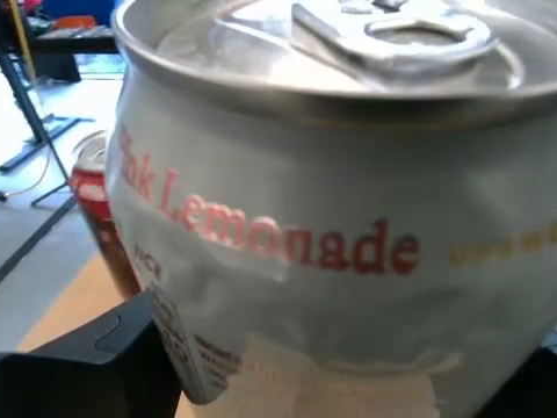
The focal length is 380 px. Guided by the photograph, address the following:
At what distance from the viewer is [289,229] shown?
0.159 feet

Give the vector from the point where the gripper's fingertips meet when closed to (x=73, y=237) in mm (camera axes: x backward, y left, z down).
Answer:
(-1697, 1015, 120)

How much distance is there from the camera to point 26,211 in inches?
77.52

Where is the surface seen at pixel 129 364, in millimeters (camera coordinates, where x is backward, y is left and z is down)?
(-60, 24, 25)

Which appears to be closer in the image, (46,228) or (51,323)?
(51,323)

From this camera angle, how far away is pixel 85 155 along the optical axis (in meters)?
0.213

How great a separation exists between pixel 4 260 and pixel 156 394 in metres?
2.059

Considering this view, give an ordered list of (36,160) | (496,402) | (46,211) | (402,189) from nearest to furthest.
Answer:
(402,189), (496,402), (46,211), (36,160)

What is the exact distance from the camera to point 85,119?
9.222 ft

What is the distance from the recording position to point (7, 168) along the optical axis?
90.67 inches

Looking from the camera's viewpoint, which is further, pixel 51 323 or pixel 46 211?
pixel 46 211

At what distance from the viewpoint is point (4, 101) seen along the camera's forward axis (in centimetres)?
315.3

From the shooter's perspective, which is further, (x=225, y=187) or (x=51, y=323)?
(x=51, y=323)

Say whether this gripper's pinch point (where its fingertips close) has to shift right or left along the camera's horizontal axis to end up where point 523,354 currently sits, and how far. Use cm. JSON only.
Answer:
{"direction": "right", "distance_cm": 3.1}

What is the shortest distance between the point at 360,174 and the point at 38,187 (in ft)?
8.303

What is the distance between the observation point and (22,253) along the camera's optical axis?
1721 millimetres

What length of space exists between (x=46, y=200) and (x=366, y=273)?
2391 mm

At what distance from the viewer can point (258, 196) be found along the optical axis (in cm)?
4.9

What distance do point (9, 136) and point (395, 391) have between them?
130.51 inches

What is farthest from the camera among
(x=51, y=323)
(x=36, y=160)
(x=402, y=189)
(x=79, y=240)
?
(x=36, y=160)

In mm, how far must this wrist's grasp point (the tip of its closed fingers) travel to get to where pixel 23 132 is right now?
3238

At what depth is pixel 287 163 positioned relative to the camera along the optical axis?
0.047 metres

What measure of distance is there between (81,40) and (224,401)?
83.00 inches

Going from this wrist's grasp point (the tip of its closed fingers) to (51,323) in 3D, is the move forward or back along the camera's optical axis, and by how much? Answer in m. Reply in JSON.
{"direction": "forward", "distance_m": 0.158}

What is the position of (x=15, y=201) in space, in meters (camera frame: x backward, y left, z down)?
(-2.045, 1.476, -0.042)

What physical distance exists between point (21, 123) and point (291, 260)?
345.2 cm

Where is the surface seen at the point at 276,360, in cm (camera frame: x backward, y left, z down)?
(-5.3, 0.0, 2.2)
